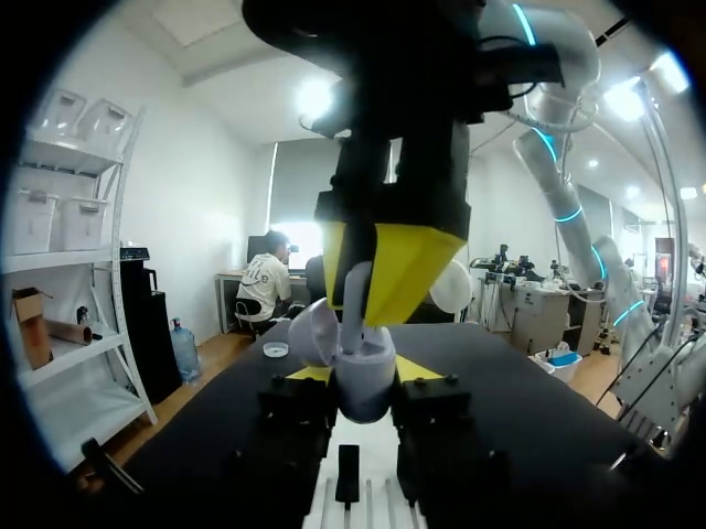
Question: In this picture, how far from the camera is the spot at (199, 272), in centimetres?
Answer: 187.1cm

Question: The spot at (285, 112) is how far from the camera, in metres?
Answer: 2.023m

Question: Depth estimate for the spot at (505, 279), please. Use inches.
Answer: 75.1in

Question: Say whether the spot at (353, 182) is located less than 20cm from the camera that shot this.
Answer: Yes

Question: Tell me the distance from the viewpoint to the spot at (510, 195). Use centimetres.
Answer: 270.0cm

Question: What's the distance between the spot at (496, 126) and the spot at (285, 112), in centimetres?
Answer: 238.9cm

